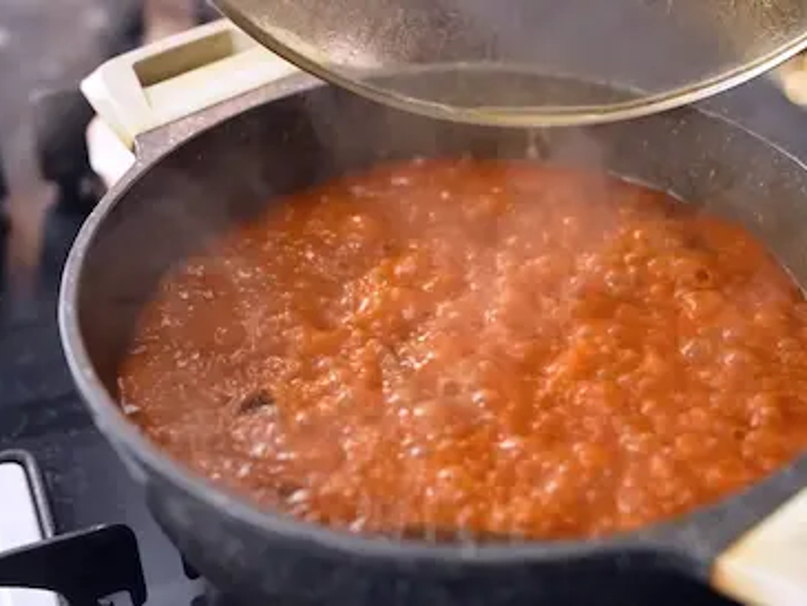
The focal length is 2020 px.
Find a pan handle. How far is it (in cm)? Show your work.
Pixel: (180, 78)
Edge pixels: (91, 102), (277, 56)
Size in the image = √((277 − 91)² + (102 − 56)²) = 192 px
Real size ≈ 7.5 cm
Distance = focal length × real size / size in the image = 2020 × 7.5 / 192 = 78.9 cm
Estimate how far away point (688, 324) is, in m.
0.746
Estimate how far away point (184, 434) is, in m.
0.706
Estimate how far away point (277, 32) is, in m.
0.690
